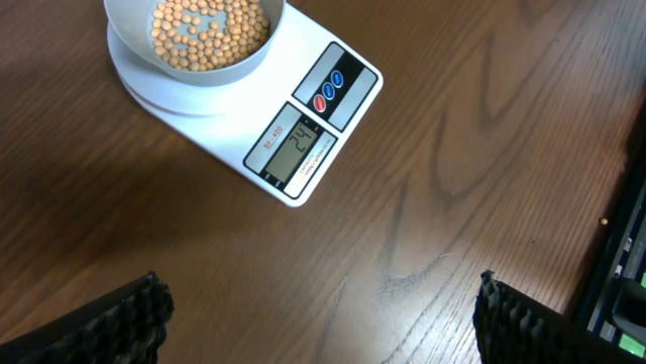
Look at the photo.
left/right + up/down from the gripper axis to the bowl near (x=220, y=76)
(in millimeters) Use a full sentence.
Aligning the claw with the bowl near (x=220, y=76) in the gripper's frame takes 72mm left and 39mm up.
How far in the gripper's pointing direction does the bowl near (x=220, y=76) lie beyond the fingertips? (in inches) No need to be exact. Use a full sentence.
The forward distance from the fingertips along the gripper's pointing direction to the bowl near (x=220, y=76) is 6in.
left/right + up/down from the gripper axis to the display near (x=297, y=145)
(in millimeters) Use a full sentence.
To line the gripper up with the display near (x=297, y=145) in its own frame, it should move 24mm left and 23mm down.
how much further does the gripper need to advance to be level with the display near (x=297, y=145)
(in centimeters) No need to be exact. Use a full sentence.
Along the gripper's pointing direction, the display near (x=297, y=145) lies ahead of the fingertips by 20cm.
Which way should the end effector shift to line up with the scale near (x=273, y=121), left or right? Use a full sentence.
To bring the tool in line with the scale near (x=273, y=121), nudge it left.
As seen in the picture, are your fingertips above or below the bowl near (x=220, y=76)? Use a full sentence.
The fingertips appear below the bowl near (x=220, y=76) in the picture.
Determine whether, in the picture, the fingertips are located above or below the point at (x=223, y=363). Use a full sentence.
The fingertips appear above the point at (x=223, y=363) in the picture.
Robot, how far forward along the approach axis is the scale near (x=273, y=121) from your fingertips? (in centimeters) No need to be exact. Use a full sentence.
The remaining forward travel before the fingers are even with the scale near (x=273, y=121) is 20cm.
